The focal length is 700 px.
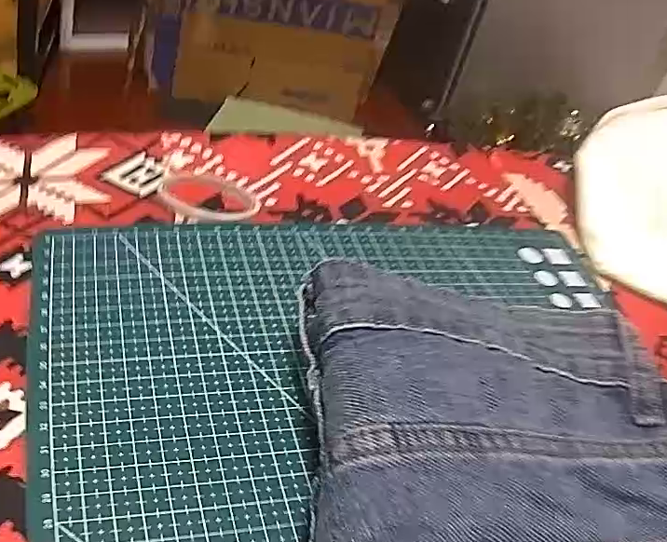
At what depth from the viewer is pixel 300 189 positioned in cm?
39.7

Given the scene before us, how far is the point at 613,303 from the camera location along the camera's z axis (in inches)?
14.80

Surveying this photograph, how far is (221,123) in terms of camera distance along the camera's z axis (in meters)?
1.42

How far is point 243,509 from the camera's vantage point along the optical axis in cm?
22.7

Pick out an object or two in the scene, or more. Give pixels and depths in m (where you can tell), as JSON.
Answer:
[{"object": "tape ring", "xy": [207, 197]}, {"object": "green cutting mat", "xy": [170, 400], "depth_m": 0.257}]

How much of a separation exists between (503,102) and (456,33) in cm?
21.1

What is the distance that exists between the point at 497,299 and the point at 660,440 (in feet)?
0.38

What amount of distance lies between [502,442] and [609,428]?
6.2 centimetres

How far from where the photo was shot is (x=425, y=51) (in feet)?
5.27

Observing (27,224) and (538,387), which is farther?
(27,224)

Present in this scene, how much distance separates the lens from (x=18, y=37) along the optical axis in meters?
1.29

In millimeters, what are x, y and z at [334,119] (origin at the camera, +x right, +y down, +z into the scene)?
(1, -350, 1574)

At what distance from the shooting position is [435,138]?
1.61 m

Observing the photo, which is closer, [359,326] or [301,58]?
[359,326]

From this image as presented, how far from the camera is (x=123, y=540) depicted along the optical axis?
0.680ft

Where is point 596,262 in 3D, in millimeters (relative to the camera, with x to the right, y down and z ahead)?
(157, -10, 399)

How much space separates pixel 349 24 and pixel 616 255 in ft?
3.81

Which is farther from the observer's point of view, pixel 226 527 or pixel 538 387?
pixel 538 387
